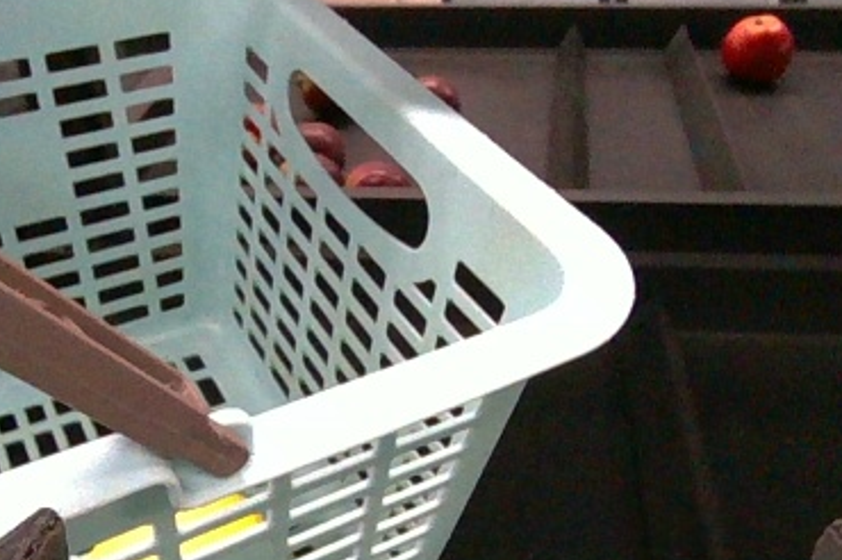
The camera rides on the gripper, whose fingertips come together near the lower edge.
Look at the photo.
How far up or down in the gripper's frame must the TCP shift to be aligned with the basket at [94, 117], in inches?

1.9 in down

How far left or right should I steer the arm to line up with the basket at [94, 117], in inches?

5.2 in left

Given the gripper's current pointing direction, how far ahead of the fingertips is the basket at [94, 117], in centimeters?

33.6 cm

